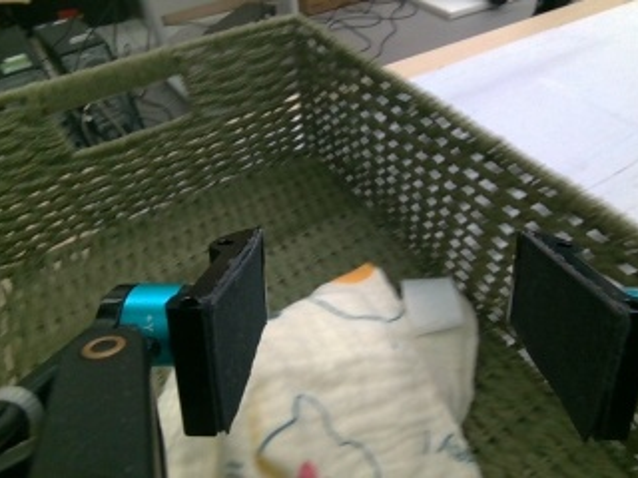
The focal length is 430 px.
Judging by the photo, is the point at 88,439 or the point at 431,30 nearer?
the point at 88,439

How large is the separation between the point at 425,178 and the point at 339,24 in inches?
86.95

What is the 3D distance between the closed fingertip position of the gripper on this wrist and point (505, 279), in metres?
0.131

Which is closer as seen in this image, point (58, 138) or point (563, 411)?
point (563, 411)

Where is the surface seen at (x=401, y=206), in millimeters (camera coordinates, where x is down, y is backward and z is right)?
(-22, -280, 54)

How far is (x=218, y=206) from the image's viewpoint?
1.116 ft

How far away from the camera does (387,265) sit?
0.288 metres

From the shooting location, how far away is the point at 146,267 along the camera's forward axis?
301 mm

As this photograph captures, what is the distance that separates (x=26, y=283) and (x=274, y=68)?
0.745 ft

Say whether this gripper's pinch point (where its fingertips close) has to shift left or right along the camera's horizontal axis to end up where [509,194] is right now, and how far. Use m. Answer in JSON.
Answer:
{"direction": "right", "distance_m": 0.069}

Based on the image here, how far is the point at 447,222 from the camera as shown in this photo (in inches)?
9.41

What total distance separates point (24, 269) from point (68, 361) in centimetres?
29.7

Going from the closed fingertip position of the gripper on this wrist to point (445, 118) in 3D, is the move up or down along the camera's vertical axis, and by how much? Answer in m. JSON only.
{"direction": "up", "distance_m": 0.066}

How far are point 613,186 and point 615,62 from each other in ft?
0.767

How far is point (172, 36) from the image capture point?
2175mm

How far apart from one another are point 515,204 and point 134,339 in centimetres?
17.0

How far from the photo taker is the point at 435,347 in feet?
0.747

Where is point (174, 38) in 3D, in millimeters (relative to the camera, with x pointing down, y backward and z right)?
(-975, -2143, -699)

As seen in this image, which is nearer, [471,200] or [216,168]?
[471,200]

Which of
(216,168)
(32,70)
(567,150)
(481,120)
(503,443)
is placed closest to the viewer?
(503,443)

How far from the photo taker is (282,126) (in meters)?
0.353

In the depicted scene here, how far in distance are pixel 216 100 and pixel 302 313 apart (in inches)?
7.63

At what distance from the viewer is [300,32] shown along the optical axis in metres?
0.304

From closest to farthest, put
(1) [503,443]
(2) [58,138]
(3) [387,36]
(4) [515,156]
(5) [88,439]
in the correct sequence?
(5) [88,439]
(4) [515,156]
(1) [503,443]
(2) [58,138]
(3) [387,36]

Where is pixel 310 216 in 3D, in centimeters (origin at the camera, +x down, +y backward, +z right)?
(-1.7, -32.6, -0.6)

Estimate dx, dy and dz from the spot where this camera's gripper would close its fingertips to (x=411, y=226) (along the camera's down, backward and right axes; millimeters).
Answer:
(-16, -166, 43)

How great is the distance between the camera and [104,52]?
4.528ft
